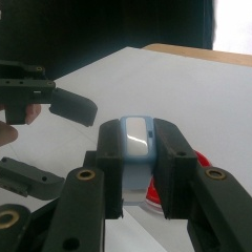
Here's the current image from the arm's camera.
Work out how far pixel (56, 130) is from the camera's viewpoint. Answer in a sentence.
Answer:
Looking through the camera, pixel (56, 130) is about 35.4 cm away.
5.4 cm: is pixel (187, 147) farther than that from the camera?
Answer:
yes
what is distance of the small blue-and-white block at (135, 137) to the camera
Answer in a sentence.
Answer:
Measured from the camera, the small blue-and-white block at (135, 137) is 9.2 cm away.
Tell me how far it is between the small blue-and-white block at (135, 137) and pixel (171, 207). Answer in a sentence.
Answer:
Between the small blue-and-white block at (135, 137) and pixel (171, 207), the distance is 2.9 cm.
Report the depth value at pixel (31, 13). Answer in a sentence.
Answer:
The camera's distance to pixel (31, 13) comes out to 104.8 cm.
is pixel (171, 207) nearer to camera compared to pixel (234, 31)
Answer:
yes
